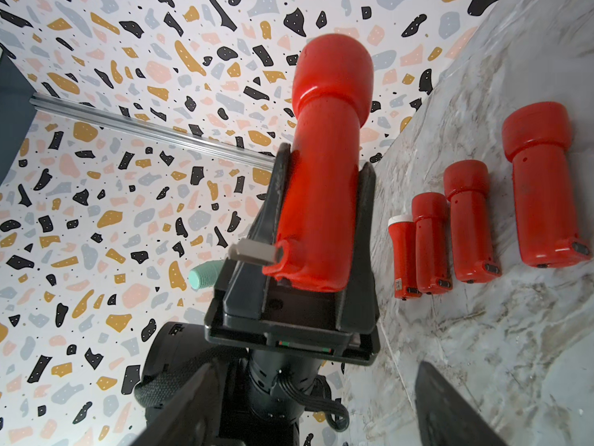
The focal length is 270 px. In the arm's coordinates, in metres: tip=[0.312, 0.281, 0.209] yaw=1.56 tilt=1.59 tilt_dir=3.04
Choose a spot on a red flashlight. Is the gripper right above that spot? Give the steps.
Red flashlight: pixel (324, 158)
Spot straight below the gripper: right of the picture
Error right in the picture ≈ 0.060 m, after correcting for the viewing angle (in raw pixels, the point is left of the landing spot)
Error up in the picture ≈ 0.054 m
Picture right, in the arm's axes = (cos(yaw), sin(yaw)) = (cos(1.56), sin(1.56)) = (0.011, 1.000)
Picture up, in the arm's axes = (-sin(yaw), cos(yaw)) = (-1.000, 0.011)
Move = error right * picture right + error up * picture up = 0.060 * (0.011, 1.000) + 0.054 * (-1.000, 0.011) = (-0.053, 0.061) m
Target = tip + move = (0.312, 0.281) + (-0.053, 0.061) = (0.259, 0.342) m
Distance to move = sqrt((-0.053)^2 + 0.061^2) = 0.081 m
Lined up (within 0.02 m)? 0.081 >= 0.02, so no
